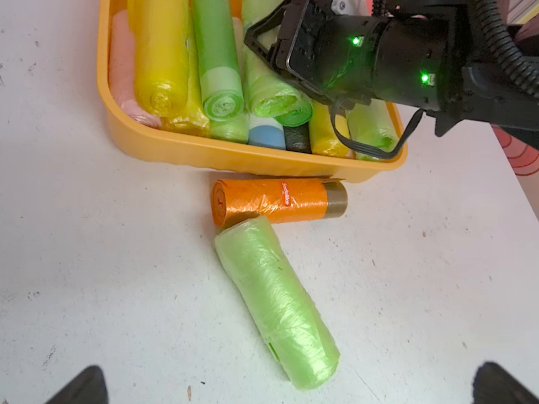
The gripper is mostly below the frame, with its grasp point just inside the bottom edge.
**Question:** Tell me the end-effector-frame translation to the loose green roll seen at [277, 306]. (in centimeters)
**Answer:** 0.8 to the left, 14.5 down and 17.4 forward

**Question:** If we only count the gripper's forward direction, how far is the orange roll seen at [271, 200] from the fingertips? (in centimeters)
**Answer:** 25.6

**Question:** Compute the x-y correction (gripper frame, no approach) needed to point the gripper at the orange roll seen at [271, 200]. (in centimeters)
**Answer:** 1.4 to the left and 9.5 down

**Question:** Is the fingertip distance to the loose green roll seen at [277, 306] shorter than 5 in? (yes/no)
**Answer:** No

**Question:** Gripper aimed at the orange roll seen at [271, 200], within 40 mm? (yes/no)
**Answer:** No

